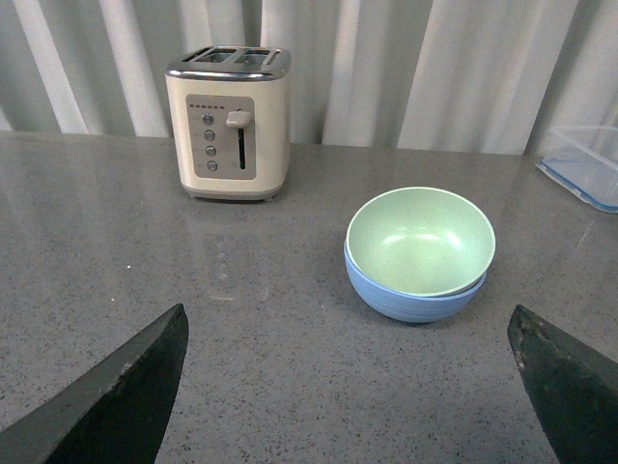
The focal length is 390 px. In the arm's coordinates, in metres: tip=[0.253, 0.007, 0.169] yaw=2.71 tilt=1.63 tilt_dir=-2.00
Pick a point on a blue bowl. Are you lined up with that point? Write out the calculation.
Blue bowl: at (398, 304)
Where the gripper would land, going straight down: below the picture
Gap right in the picture: about 0.072 m
Gap up in the picture: about 0.190 m
Picture right, in the arm's axes = (cos(yaw), sin(yaw)) = (cos(2.71), sin(2.71)) = (-0.908, 0.418)
Picture up, in the arm's axes = (-sin(yaw), cos(yaw)) = (-0.418, -0.908)
Move = gap right * picture right + gap up * picture up = 0.072 * (-0.908, 0.418) + 0.190 * (-0.418, -0.908) = (-0.145, -0.142) m
Goal = tip + move = (0.253, 0.007) + (-0.145, -0.142) = (0.108, -0.135) m
Distance to move = sqrt((-0.145)^2 + (-0.142)^2) = 0.203 m
Lined up (within 0.02 m)? 0.203 >= 0.02, so no
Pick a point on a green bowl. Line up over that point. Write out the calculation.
Green bowl: at (421, 241)
Where the gripper would land, going straight down: below the picture
Gap right in the picture: about 0.117 m
Gap up in the picture: about 0.289 m
Picture right, in the arm's axes = (cos(yaw), sin(yaw)) = (cos(2.71), sin(2.71)) = (-0.908, 0.418)
Picture up, in the arm's axes = (-sin(yaw), cos(yaw)) = (-0.418, -0.908)
Move = gap right * picture right + gap up * picture up = 0.117 * (-0.908, 0.418) + 0.289 * (-0.418, -0.908) = (-0.227, -0.214) m
Goal = tip + move = (0.253, 0.007) + (-0.227, -0.214) = (0.026, -0.207) m
Distance to move = sqrt((-0.227)^2 + (-0.214)^2) = 0.312 m
Lined up before the move (within 0.02 m)? 0.312 >= 0.02, so no
